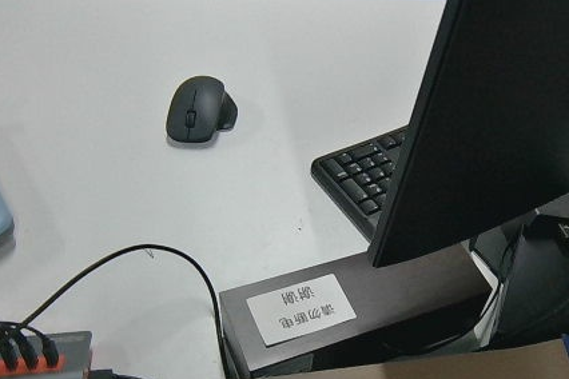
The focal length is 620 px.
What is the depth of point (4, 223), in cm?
56.9
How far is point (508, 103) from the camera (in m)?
0.372
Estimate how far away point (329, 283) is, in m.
0.535
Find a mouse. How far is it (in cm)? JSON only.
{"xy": [203, 110], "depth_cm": 70.5}
